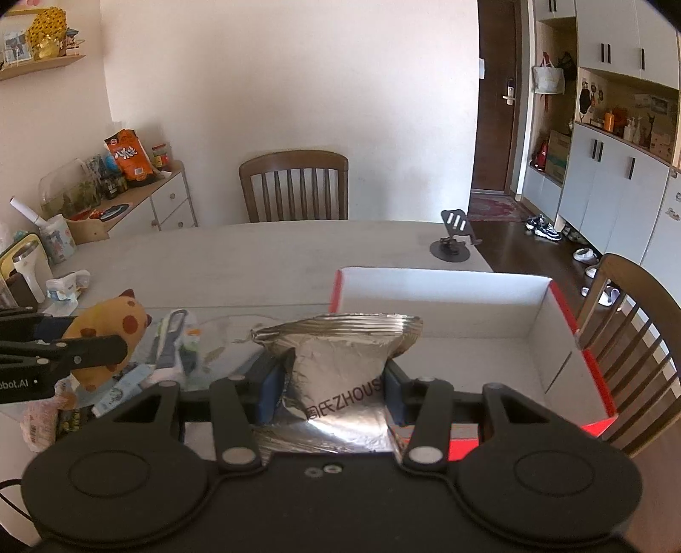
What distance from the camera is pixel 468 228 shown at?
0.555m

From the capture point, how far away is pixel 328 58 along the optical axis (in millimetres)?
980

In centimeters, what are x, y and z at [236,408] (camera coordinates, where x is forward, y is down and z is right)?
(7.5, 3.0, -2.5)

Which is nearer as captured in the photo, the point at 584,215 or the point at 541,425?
the point at 541,425

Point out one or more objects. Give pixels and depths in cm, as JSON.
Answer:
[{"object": "red box", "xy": [447, 293], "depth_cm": 37.5}, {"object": "tissue pack", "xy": [66, 285], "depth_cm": 48.7}, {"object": "silver foil snack bag", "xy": [340, 365], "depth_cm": 12.9}, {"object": "toy", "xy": [106, 332], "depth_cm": 15.8}, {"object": "phone stand", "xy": [453, 238], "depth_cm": 54.2}]

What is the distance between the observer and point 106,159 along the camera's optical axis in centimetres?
103.8

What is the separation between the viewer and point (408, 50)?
0.939 metres

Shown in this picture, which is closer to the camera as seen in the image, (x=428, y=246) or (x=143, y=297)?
(x=143, y=297)

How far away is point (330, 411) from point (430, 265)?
487 mm

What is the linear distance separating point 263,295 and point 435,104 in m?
1.075

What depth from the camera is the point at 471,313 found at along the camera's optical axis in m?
0.387

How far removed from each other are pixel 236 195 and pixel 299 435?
1387mm

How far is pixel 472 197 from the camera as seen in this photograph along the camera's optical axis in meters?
2.679

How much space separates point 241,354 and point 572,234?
8.703 feet

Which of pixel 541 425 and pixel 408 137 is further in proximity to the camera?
pixel 408 137

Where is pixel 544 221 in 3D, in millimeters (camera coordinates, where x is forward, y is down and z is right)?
(2144, -573, 1732)

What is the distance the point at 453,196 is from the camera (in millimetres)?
1316

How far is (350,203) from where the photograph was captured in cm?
136.3
